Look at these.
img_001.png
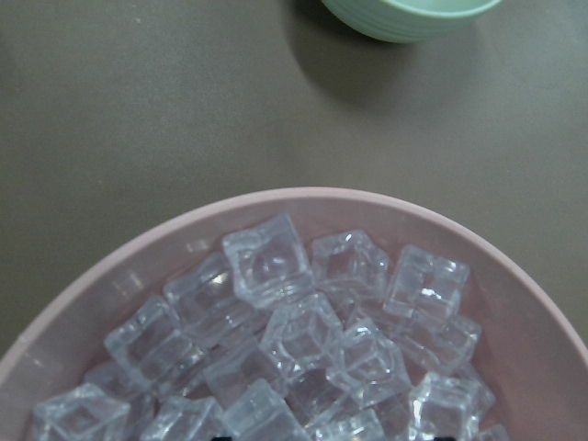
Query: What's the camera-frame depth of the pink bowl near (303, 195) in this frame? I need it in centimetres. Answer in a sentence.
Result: In camera coordinates, the pink bowl near (303, 195) has a depth of 13.9 cm.
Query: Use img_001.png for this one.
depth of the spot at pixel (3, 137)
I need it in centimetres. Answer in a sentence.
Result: The distance between the lens and the spot at pixel (3, 137) is 20.8 cm.
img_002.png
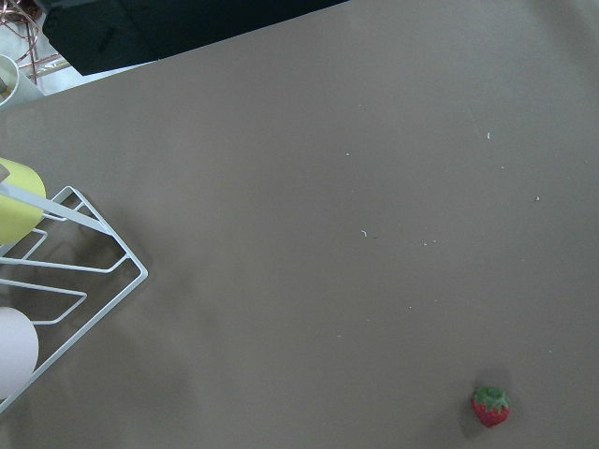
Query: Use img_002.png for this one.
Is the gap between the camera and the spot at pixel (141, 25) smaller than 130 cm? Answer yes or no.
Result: yes
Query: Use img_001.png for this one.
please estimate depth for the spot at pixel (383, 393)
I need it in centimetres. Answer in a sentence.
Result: The spot at pixel (383, 393) lies at roughly 15.2 cm from the camera.
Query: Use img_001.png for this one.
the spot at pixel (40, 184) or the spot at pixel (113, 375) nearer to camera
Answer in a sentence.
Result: Looking at the spot at pixel (40, 184) and the spot at pixel (113, 375), the camera sits closer to the spot at pixel (113, 375).
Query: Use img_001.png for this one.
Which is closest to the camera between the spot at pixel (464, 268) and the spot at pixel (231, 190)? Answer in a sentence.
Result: When the spot at pixel (464, 268) and the spot at pixel (231, 190) are compared by distance to the camera, the closer is the spot at pixel (464, 268).
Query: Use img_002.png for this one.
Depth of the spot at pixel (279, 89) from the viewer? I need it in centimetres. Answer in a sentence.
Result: The spot at pixel (279, 89) lies at roughly 48.3 cm from the camera.
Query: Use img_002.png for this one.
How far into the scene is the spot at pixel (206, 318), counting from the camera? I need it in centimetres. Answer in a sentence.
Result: The spot at pixel (206, 318) appears at a camera distance of 43.4 cm.
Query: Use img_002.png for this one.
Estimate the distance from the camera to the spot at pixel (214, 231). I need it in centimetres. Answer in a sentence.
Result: Relative to the camera, the spot at pixel (214, 231) sits at a depth of 45.3 cm.
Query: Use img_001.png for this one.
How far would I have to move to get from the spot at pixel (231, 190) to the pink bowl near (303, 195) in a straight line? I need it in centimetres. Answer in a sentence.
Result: The vector from the spot at pixel (231, 190) to the pink bowl near (303, 195) has a length of 9.7 cm.
